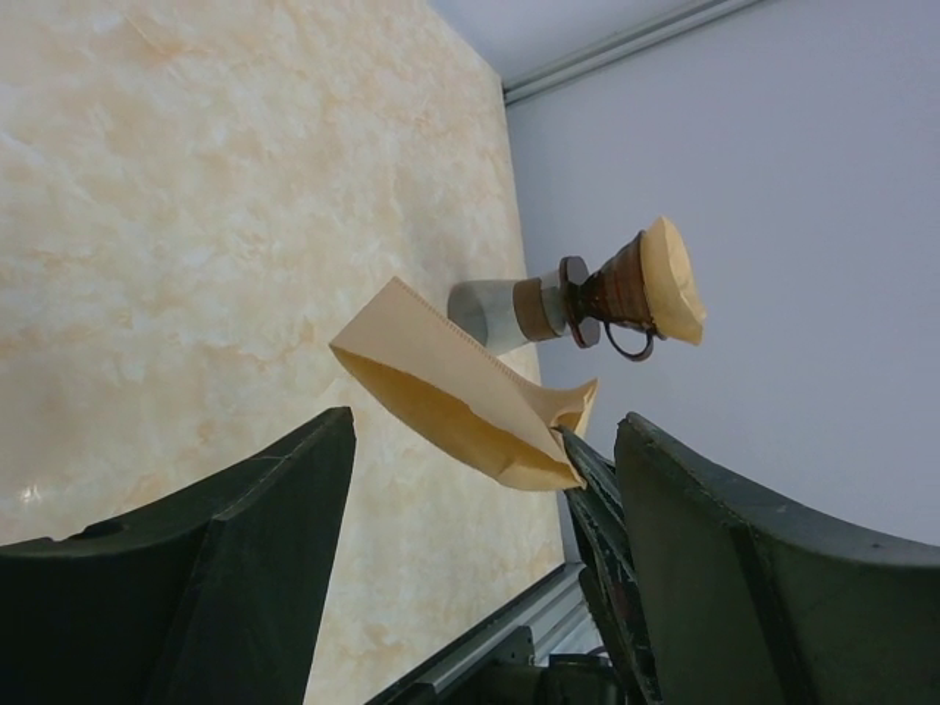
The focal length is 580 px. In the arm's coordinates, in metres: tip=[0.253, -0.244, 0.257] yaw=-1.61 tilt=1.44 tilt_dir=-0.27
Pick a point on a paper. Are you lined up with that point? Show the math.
Paper: at (426, 370)
Spot straight below the gripper: (481, 427)
Gap right in the picture ≈ -0.020 m
Gap up in the picture ≈ 0.009 m
Picture right, in the arm's axes = (cos(yaw), sin(yaw)) = (cos(-1.61), sin(-1.61)) = (-0.039, -0.999)
Picture up, in the arm's axes = (-sin(yaw), cos(yaw)) = (0.999, -0.039)
Move = gap right × picture right + gap up × picture up = -0.020 × (-0.039, -0.999) + 0.009 × (0.999, -0.039) = (0.010, 0.020) m
Target = tip + move = (0.253, -0.244) + (0.010, 0.020) = (0.263, -0.224) m
Length of the move = √(0.010² + 0.020²) = 0.022 m
Lined up (within 0.02 m)? 0.022 ≥ 0.02, so no
